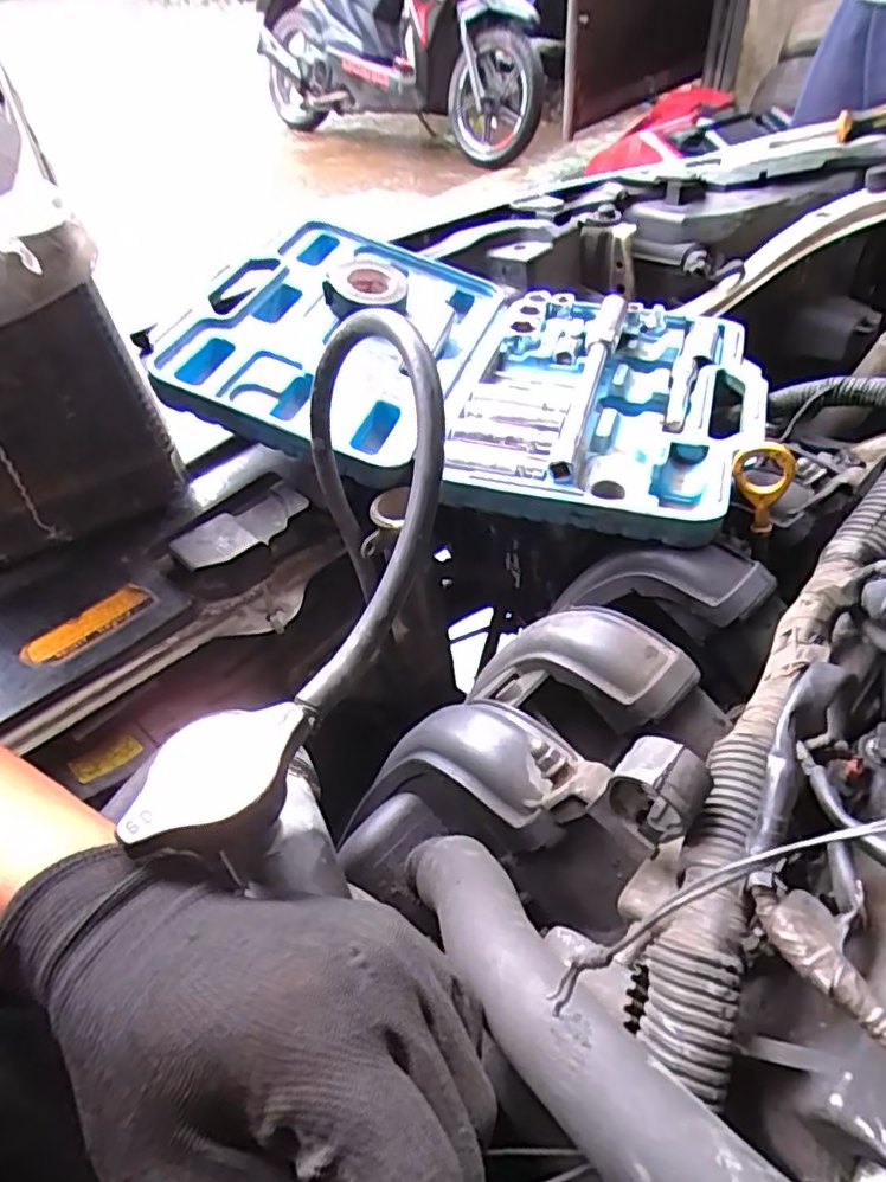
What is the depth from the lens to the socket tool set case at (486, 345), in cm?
49.0
